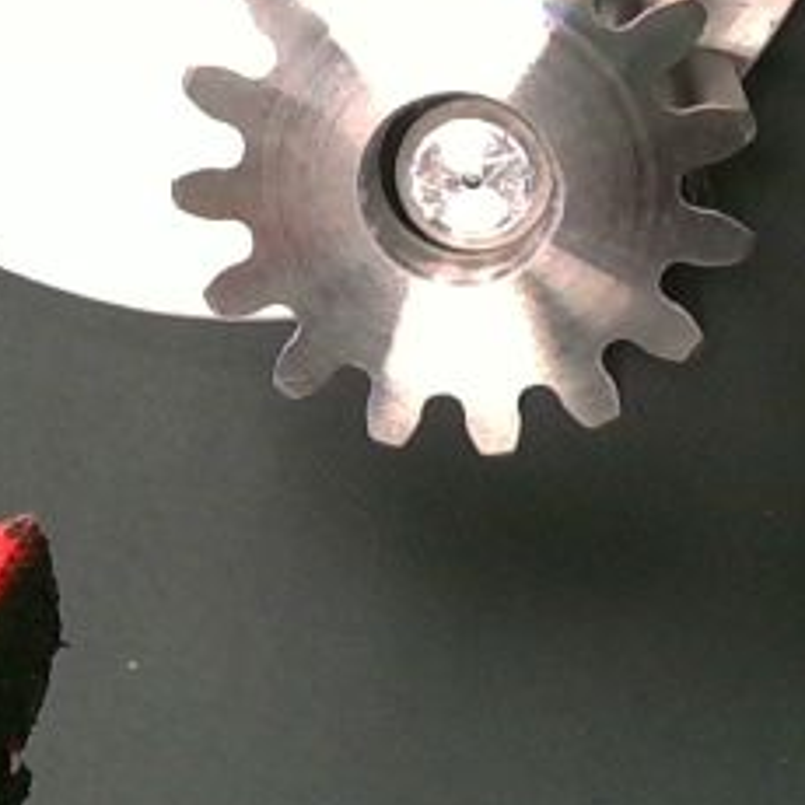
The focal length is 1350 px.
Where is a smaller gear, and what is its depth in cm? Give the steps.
Position in the image: (484, 117)
Endpoints: (250, 257), (738, 94)
Size in pixels = sqrt((738 - 250)**2 + (257 - 94)**2) = 515 px
Actual size ~ 4.6 cm
Depth = focal length * actual size / size in pixels = 1350 * 4.6 / 515 = 12.1 cm
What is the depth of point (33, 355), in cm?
16.3
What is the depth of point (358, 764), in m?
0.174
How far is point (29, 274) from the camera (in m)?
0.155
